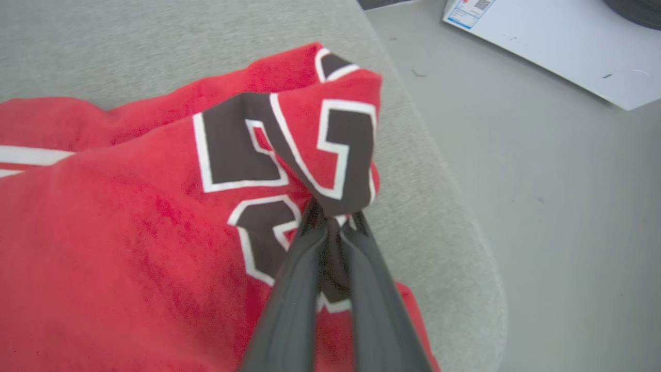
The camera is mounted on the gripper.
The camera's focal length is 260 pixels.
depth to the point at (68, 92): 13.8 centimetres
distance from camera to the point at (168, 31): 15.9 centimetres
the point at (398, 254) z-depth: 14.9 centimetres
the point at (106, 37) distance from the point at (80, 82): 3.4 centimetres
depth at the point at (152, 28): 15.7 centimetres
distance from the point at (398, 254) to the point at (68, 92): 21.4 centimetres
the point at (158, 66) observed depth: 15.1 centimetres
